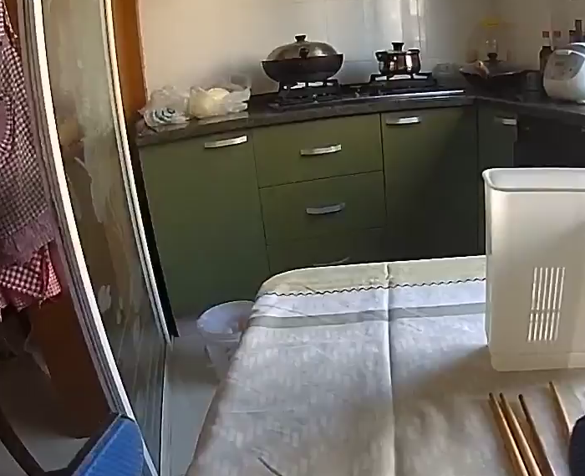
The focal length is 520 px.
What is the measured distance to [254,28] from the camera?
2.160 metres

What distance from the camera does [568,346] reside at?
36.5 centimetres

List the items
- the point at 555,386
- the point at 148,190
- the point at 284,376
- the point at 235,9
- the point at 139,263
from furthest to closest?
the point at 235,9
the point at 148,190
the point at 139,263
the point at 284,376
the point at 555,386

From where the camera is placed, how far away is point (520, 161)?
5.335ft

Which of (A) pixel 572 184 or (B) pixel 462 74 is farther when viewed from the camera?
(B) pixel 462 74

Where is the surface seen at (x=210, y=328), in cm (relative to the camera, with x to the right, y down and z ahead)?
(-27.1, 28.9, 164.3)

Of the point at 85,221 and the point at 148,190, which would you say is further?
the point at 148,190

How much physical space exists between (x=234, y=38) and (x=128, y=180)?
90.4cm

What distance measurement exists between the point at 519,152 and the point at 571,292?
1431 mm

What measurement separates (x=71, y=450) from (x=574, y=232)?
5.005 feet

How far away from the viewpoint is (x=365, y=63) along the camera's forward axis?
2.278 metres

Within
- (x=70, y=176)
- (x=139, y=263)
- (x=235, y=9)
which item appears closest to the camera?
(x=70, y=176)

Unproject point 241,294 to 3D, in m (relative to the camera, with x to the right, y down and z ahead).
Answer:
(-0.195, 0.215, 1.963)

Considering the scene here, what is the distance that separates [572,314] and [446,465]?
15.7cm

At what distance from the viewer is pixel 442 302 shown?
1.701 feet

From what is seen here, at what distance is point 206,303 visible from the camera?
195.0cm

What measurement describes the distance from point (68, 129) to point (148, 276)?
83.9 cm

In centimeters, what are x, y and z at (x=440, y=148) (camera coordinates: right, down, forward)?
(55.6, -34.8, 189.3)

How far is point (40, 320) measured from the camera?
4.225 feet

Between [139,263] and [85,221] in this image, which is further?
[139,263]

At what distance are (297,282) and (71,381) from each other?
106.4 cm

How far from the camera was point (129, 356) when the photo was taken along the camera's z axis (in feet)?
3.977

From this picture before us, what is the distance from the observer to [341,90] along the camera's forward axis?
2.019 meters
